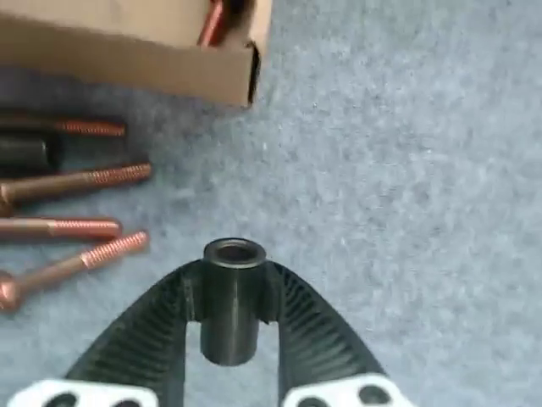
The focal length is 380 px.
what depth is the sleeve at (230, 321) at
4.5 inches.
Not the pixel distance, the real one: how far is the sleeve at (230, 321) from point (494, 274)?
5.5 inches.
Tell me how far it is between point (226, 129) and point (334, 285).
3.6 inches.
hey which is further back, point (129, 146) or point (156, 340)
Point (129, 146).
Could you estimate how far point (226, 129) is from the camera?
7.3 inches.
How far away does point (325, 286) sit from the point where this was shot?
7.4 inches.
